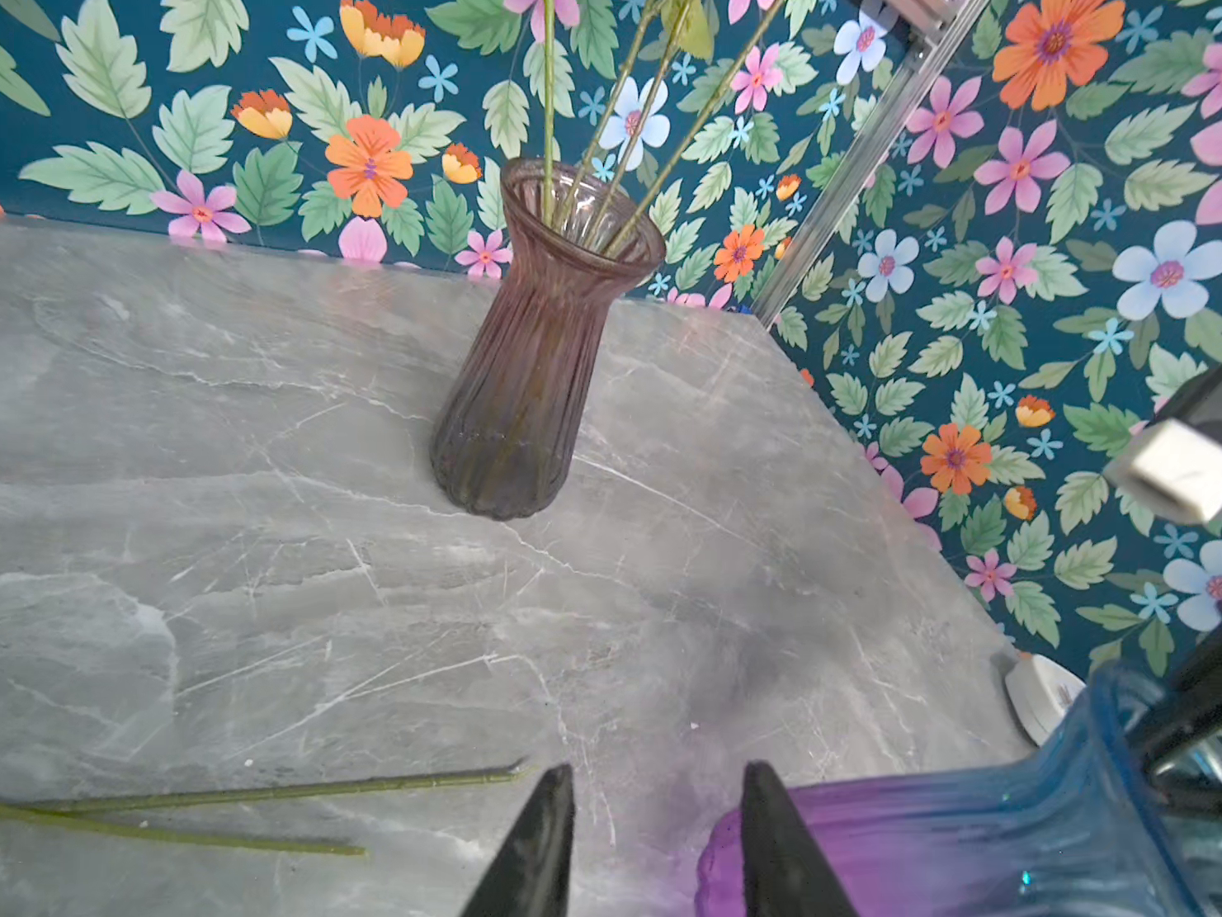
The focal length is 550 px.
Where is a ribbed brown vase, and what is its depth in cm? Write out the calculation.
Position in the image: (528, 366)
Edges: (502, 520), (593, 174)
Size in the image = sqrt((593 - 502)^2 + (520 - 174)^2) = 358 px
Actual size: about 23.3 cm
Distance from the camera = focal length * actual size / size in the image = 550 * 23.3 / 358 = 35.8 cm
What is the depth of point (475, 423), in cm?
37.4
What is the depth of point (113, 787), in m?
0.24
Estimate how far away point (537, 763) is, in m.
0.33
